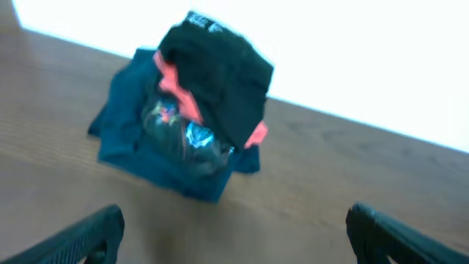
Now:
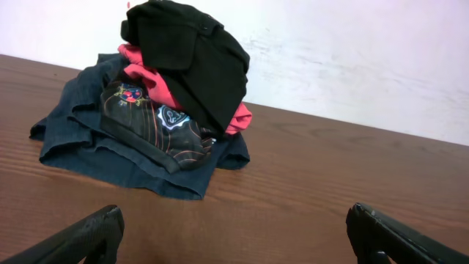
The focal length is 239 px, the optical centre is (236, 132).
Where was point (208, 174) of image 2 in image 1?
[224, 181]
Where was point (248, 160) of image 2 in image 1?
[258, 169]
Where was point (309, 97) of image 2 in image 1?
[330, 99]
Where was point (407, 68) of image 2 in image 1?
[438, 82]
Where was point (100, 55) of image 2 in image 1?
[137, 51]
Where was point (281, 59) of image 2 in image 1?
[306, 62]
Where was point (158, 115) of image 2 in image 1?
[186, 134]
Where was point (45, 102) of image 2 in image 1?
[93, 95]
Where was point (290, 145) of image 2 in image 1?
[300, 150]
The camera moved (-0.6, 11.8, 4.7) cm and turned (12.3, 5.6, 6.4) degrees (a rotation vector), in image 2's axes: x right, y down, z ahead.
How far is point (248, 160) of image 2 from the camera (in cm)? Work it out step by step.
Same point in image 1: (258, 169)
Lens distortion: small
Corrected for the turn = (258, 169) rotated by (-12.3, -5.6, -6.4) degrees = (242, 222)
Parallax in y = 222 - 160 = 62 px
Pixels from centre = 222 - 132 = 90 px
Depth = (focal length · move down - pixels from centre · move ahead) / parallax = (239 · 11.8 - 90 · 4.7) / 62 = (2820.2 - 423) / 62 = 2397.2 / 62 = 38.7 cm
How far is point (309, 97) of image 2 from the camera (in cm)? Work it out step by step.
Same point in image 1: (330, 99)
Lens distortion: small
Corrected for the turn = (330, 99) rotated by (-12.3, -5.6, -6.4) degrees = (302, 142)
Parallax in y = 142 - 97 = 45 px
Pixels from centre = 142 - 132 = 10 px
Depth = (focal length · move down - pixels from centre · move ahead) / parallax = (239 · 11.8 - 10 · 4.7) / 45 = (2820.2 - 47) / 45 = 2773.2 / 45 = 61.6 cm
